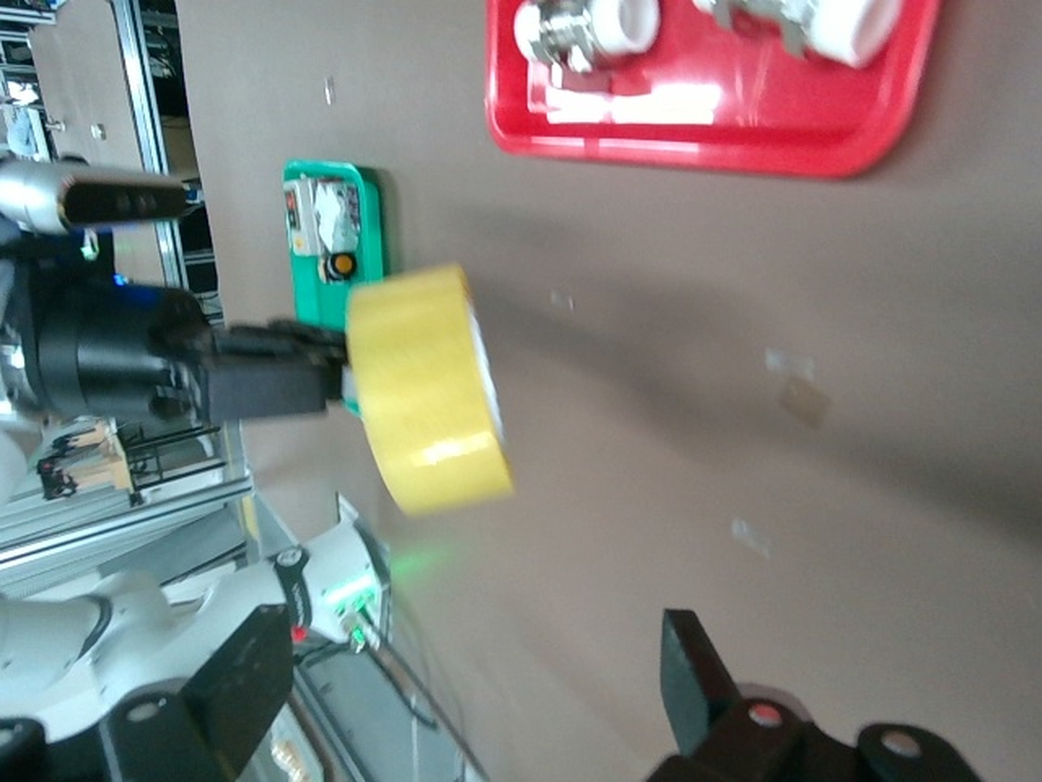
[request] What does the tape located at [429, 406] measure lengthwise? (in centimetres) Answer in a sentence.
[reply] Measured end to end, the tape located at [429, 406] is approximately 12.7 centimetres.
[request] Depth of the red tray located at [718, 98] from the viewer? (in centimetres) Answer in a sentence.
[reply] The estimated depth of the red tray located at [718, 98] from the camera is 38.3 centimetres.
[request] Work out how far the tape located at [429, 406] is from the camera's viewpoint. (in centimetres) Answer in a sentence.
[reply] Measured from the camera, the tape located at [429, 406] is 30.6 centimetres away.
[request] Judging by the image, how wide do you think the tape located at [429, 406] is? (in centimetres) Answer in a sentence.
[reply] The real width of the tape located at [429, 406] is roughly 6.5 centimetres.
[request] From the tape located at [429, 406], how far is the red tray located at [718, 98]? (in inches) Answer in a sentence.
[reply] Between the tape located at [429, 406] and the red tray located at [718, 98], the distance is 10.3 inches.
